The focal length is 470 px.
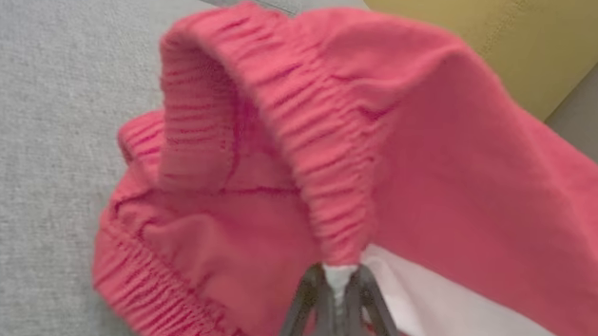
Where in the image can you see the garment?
[449,154]

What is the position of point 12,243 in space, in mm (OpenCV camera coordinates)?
(-81, 22, 135)

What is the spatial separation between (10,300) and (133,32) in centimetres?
18.8

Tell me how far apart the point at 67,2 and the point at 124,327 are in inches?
8.09

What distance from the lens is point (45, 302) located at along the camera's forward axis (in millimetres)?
126

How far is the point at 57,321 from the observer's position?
0.124 m

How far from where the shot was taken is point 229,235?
0.126 metres

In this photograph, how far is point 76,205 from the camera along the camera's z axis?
15.6 centimetres

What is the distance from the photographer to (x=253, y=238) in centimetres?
12.3

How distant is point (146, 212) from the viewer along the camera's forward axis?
0.441 ft

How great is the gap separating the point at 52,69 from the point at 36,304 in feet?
0.389

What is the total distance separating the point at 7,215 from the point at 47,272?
23mm

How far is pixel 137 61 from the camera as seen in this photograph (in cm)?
24.9

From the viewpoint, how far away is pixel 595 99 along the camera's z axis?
838mm

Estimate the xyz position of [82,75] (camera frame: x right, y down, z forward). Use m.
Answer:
(-0.093, -0.039, 0.216)
